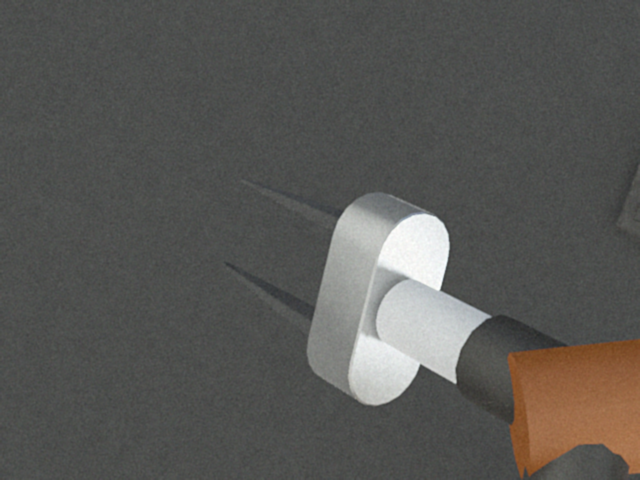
| the spot at column 319, row 145 depth value | 45.3 in |
| viewer distance to the spot at column 639, row 183 | 44.5 in |
| the spot at column 241, row 461 camera range | 43.9 in |
| the spot at column 597, row 441 distance from lens | 25.7 in |
